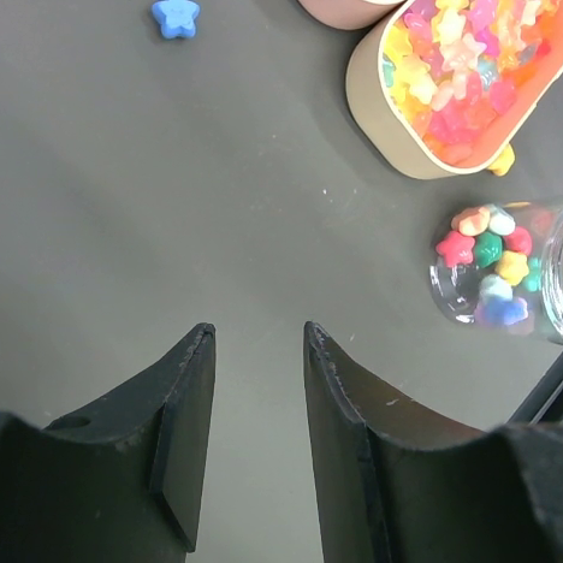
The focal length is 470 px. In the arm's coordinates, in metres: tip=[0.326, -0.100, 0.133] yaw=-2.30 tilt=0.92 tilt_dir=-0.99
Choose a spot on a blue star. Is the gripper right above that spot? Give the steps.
Blue star: at (175, 12)
Where the gripper would land: (191, 310)
Gap right in the picture ~ -0.013 m
Gap up in the picture ~ 0.154 m
Picture right, in the arm's axes = (cos(yaw), sin(yaw)) = (cos(-2.30), sin(-2.30)) = (-0.666, -0.746)
Picture up, in the arm's axes = (-sin(yaw), cos(yaw)) = (0.746, -0.666)
Move = gap right * picture right + gap up * picture up = -0.013 * (-0.666, -0.746) + 0.154 * (0.746, -0.666) = (0.124, -0.093) m
Goal = tip + move = (0.326, -0.100) + (0.124, -0.093) = (0.450, -0.193) m
Length of the move = sqrt(0.124**2 + (-0.093)**2) = 0.155 m
Lined up (within 0.02 m)? 0.155 >= 0.02, so no
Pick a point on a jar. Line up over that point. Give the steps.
Jar: at (539, 268)
Where the gripper would land: (191, 310)
Gap right in the picture ~ 0.169 m
Gap up in the picture ~ 0.022 m
Picture right, in the arm's axes = (cos(yaw), sin(yaw)) = (cos(-2.30), sin(-2.30)) = (-0.666, -0.746)
Picture up, in the arm's axes = (-sin(yaw), cos(yaw)) = (0.746, -0.666)
Move = gap right * picture right + gap up * picture up = 0.169 * (-0.666, -0.746) + 0.022 * (0.746, -0.666) = (-0.096, -0.141) m
Goal = tip + move = (0.326, -0.100) + (-0.096, -0.141) = (0.230, -0.241) m
Length of the move = sqrt((-0.096)**2 + (-0.141)**2) = 0.171 m
Lined up before moving (within 0.02 m)? 0.171 >= 0.02, so no
